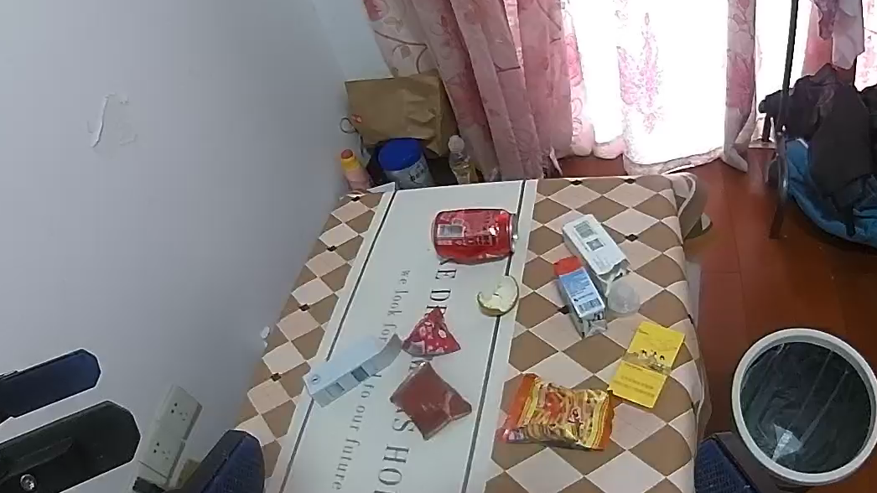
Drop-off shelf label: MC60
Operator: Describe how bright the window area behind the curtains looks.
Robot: Very bright and overexposed
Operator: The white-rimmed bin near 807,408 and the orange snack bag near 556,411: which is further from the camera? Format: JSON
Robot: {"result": "white-rimmed bin"}
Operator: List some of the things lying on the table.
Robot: There is a red can, small cartons, a yellow card or packet, a shiny snack bag, red packets and a piece of green-skinned peel or fruit.
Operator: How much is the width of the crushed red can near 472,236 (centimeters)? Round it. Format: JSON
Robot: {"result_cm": 7}
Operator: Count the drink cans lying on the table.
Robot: There is one drink can on the table.
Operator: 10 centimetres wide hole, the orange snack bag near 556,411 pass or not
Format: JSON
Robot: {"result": true}
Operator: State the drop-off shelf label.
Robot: MC60
